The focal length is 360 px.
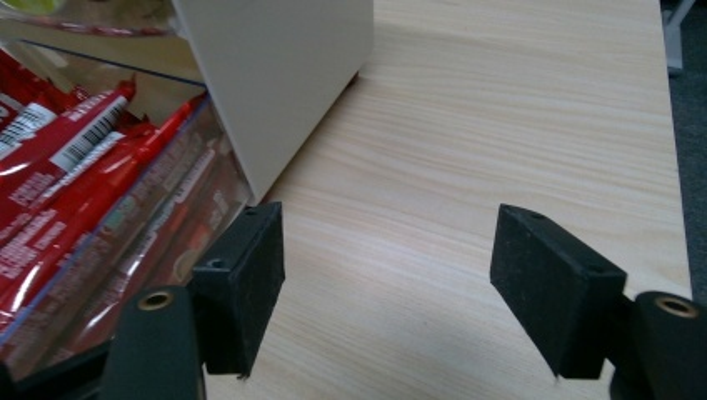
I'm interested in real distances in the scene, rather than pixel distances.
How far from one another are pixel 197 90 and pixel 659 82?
0.978ft

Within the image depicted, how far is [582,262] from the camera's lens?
7.0 cm

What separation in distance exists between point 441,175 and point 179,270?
143 millimetres

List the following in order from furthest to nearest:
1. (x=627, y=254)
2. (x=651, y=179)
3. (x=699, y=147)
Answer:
(x=699, y=147), (x=651, y=179), (x=627, y=254)

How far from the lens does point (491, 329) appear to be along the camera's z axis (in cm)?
15.3

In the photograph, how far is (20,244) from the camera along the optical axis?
107 millimetres

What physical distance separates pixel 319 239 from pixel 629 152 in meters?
0.188

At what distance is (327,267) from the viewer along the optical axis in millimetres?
176

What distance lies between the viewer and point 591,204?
19.1cm

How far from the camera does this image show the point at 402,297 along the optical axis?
6.47 inches

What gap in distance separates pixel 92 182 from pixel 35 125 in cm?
5.9

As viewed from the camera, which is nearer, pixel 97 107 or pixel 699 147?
pixel 97 107

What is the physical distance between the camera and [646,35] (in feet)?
0.946

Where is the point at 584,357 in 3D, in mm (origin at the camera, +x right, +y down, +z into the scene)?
(46, 31, 71)

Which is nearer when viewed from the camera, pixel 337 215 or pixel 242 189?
pixel 242 189

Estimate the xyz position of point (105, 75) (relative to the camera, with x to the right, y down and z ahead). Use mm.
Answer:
(-108, -54, 157)

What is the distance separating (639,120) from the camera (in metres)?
0.228
